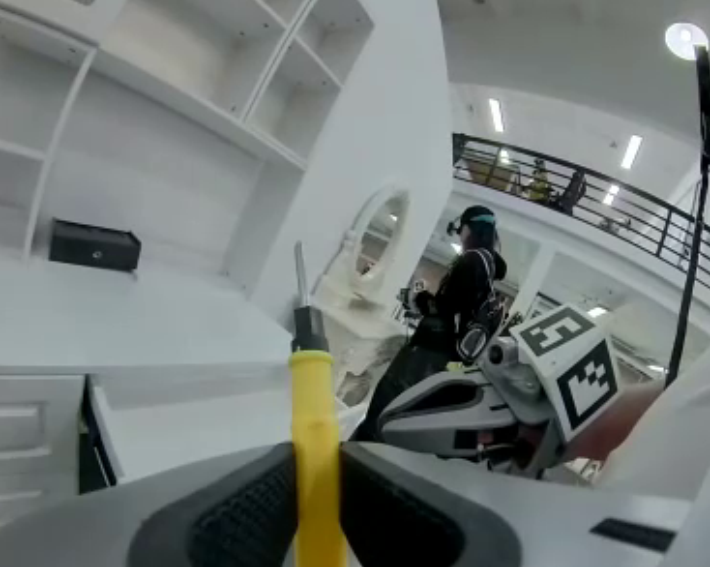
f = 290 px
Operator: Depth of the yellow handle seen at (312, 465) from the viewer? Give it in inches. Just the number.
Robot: 3.9
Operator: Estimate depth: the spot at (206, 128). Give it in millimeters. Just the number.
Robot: 841
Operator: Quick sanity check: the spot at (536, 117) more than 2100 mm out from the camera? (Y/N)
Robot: Y
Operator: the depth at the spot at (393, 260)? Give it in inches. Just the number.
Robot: 83.6
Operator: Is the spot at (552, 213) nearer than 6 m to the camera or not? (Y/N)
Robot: Y
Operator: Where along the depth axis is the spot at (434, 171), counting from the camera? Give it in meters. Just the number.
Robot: 2.183
